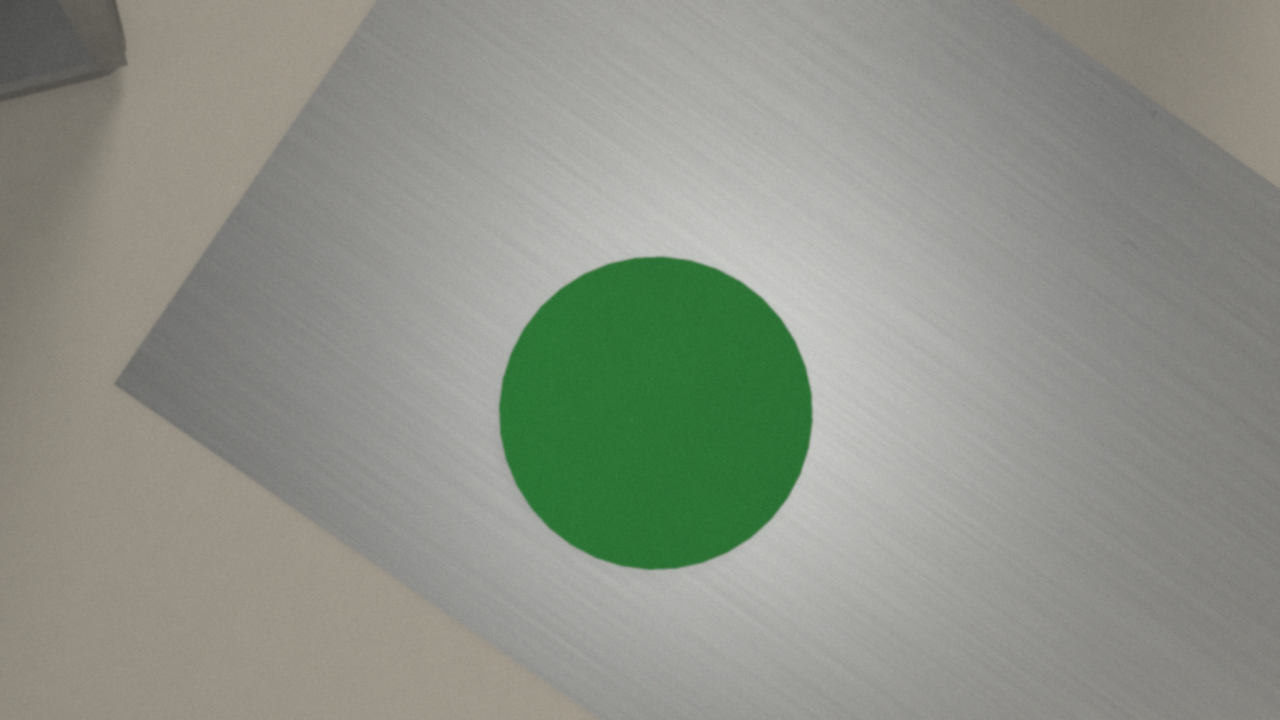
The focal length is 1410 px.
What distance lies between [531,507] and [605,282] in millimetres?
68

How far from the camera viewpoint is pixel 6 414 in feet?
1.34

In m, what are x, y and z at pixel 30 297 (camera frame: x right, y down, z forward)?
(-0.177, -0.018, 0.409)

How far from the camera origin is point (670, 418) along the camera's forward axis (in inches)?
15.93

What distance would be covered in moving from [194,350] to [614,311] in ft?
0.40

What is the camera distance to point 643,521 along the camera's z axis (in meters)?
0.41

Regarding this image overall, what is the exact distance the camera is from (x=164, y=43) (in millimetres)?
407

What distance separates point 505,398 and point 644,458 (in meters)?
0.04

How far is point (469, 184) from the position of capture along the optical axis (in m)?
0.41

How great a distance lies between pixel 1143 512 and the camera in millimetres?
409

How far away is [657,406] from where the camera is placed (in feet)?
1.33

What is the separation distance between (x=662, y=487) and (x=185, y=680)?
0.15 metres

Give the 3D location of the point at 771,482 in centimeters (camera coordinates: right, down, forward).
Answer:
(3.8, 3.5, 40.5)

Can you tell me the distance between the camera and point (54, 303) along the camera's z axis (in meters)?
0.41
